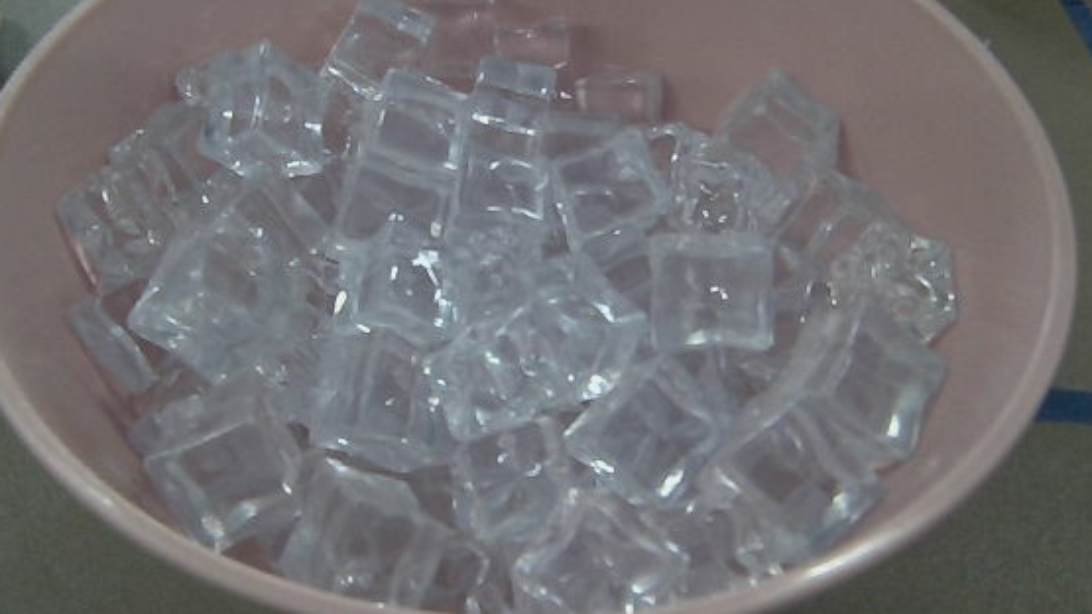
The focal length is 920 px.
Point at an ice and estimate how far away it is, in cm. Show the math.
Location: (709, 280)
Edges: (653, 293), (769, 290)
Apparent span = sqrt((769 - 653)^2 + (293 - 290)^2) = 116 px
Physical span: about 2.4 cm
Depth = focal length * physical span / apparent span = 920 * 2.4 / 116 = 19.0 cm
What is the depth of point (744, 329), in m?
0.187
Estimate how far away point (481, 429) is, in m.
0.173
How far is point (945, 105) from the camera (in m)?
0.194
